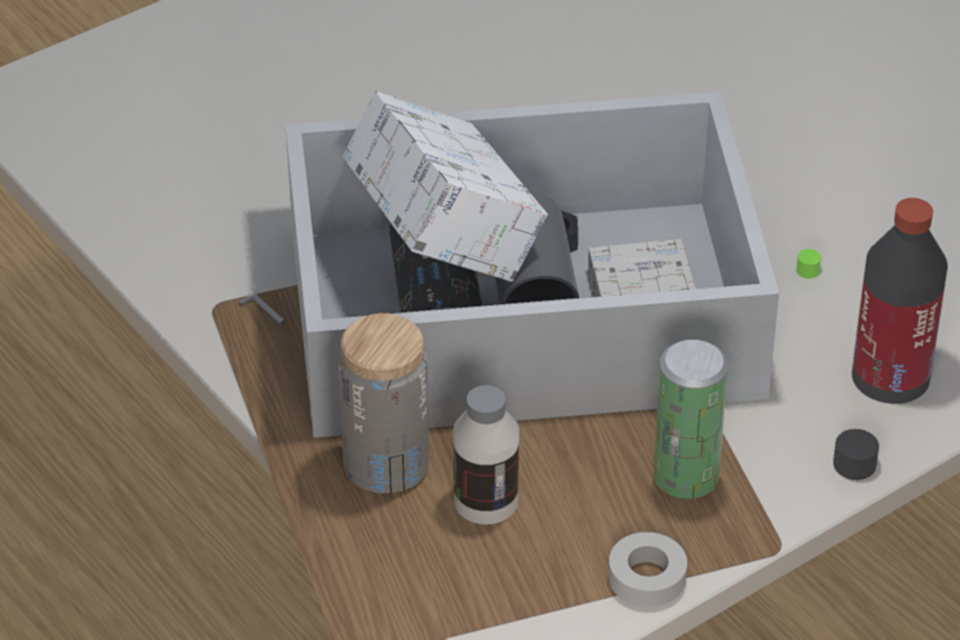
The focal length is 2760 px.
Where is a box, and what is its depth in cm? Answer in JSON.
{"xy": [444, 187], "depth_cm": 219.1}
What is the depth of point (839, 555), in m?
3.196
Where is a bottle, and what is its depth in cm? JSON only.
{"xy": [900, 308], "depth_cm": 222.1}
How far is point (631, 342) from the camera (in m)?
2.234
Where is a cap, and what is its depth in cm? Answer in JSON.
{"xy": [856, 454], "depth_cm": 222.0}
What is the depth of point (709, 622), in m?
3.123
